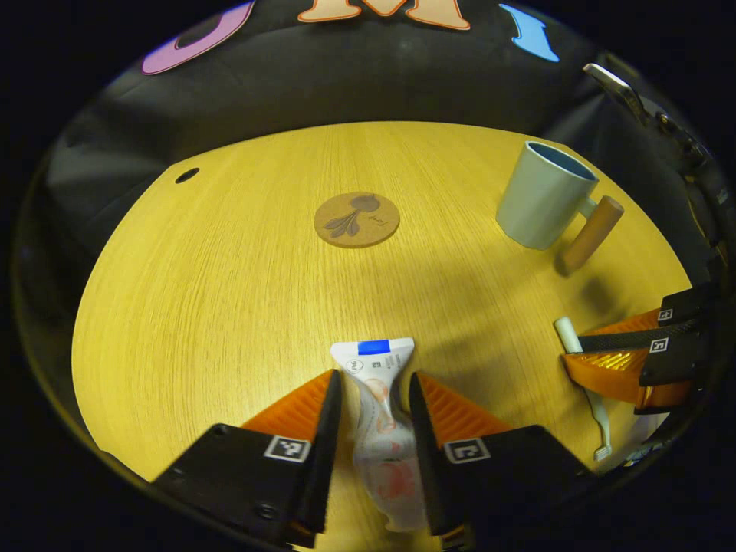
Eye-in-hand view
Query: What's the distance to the spot at pixel (321, 225) from the camera position? Round it. Don't use digits.
Result: Twenty-four centimetres
Query: Okay, the desktop @ (208, 306) versus the toothpaste @ (378, 390): which one's closer to the camera?
Result: The toothpaste
Query: How far is the spot at pixel (515, 264) from where the picture was taken? Round it. Don't use digits.
Result: Twenty centimetres
Query: Is the spot at pixel (560, 192) nearer the camera than the spot at pixel (361, 103), or is it the reverse?
Result: The spot at pixel (560, 192)
Query: Is the spot at pixel (435, 403) more remote from the camera than the spot at pixel (287, 294)? (yes/no)
Result: No
Query: Guess how far the spot at pixel (201, 287) is from the lens. Round it. Don't use digits.
Result: Twenty-one centimetres
Query: How far are the spot at pixel (560, 192) and the desktop @ (208, 306) from each other? Round it. Don't use digits.
Result: Thirty-three centimetres
